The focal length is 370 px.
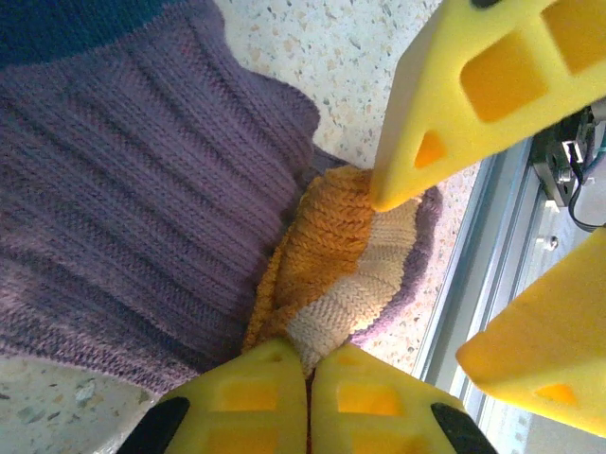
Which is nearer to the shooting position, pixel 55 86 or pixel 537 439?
pixel 55 86

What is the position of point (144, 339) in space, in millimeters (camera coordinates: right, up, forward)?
(-37, -26, 85)

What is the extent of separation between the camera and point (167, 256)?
0.281 ft

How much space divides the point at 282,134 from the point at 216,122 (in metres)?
0.019

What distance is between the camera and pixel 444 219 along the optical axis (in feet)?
0.594

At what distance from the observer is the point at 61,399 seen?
0.080 m

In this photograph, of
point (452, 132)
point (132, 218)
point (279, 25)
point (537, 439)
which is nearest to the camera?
point (452, 132)

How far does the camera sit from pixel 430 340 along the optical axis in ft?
0.582

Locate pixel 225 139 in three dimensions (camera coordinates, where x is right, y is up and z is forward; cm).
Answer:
(-1.9, 2.2, 9.1)

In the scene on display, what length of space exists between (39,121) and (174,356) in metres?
0.058

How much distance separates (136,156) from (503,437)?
11.10 inches

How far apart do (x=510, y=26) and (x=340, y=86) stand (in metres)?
0.082

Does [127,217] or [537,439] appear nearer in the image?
[127,217]

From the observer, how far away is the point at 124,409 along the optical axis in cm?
8.9

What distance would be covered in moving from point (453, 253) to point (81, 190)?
0.551ft

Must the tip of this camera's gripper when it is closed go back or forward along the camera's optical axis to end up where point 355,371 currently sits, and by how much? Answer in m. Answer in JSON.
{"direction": "back", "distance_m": 0.020}

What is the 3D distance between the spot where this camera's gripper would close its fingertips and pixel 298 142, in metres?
0.059

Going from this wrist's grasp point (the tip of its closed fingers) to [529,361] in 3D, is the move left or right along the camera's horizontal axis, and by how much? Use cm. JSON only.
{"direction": "right", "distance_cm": 4.3}

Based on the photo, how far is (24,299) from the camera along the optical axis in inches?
2.85

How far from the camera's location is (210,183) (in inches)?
3.56

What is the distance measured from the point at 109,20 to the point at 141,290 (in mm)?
59

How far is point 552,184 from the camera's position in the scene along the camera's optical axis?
268 mm

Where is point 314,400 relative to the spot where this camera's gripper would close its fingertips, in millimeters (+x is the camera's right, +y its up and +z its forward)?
(1, 5, -31)

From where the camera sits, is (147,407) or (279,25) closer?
(147,407)

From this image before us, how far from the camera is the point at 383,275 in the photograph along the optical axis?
8.6 cm

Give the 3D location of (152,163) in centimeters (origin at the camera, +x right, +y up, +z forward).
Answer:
(-3.4, 1.4, 8.2)

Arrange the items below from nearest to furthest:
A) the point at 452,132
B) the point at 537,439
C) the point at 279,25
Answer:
the point at 452,132, the point at 279,25, the point at 537,439
